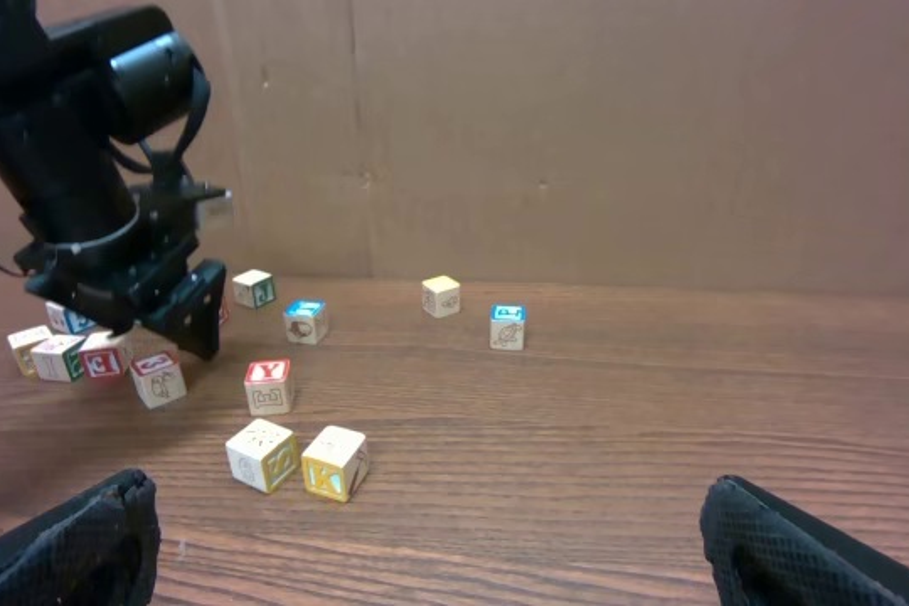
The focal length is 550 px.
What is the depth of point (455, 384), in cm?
44.7
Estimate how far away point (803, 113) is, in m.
0.52
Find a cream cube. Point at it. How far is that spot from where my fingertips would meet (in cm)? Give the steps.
Where the fingertips would meet: pixel (441, 501), depth: about 9.5 cm
Cream cube: pixel (263, 446), depth: about 33.5 cm
Ahead = object depth - fingertip depth = 33.5 - 9.5 = 24.0 cm
Right of the fingertips: about -11.0 cm
Down from the fingertips: about 5.5 cm
Straight-line distance = sqrt(ahead^2 + right^2 + down^2) = sqrt(24.0^2 + (-11.0)^2 + 5.5^2) = 27.0 cm
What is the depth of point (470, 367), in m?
0.47
